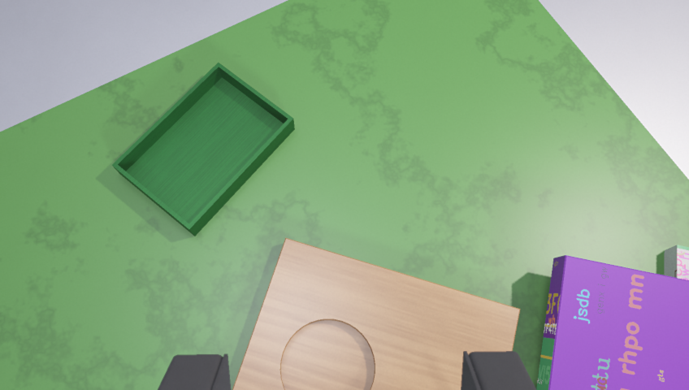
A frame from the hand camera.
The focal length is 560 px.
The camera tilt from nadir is 20°.
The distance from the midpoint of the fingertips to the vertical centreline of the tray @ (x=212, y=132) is 129 millimetres.
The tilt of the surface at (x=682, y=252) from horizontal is 0°.
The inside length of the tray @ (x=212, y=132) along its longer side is 70 millimetres.
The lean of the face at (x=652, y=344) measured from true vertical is 82°.
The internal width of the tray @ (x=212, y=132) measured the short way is 47 millimetres.
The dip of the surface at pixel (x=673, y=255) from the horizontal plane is 89°.
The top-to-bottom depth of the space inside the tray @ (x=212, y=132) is 10 millimetres.
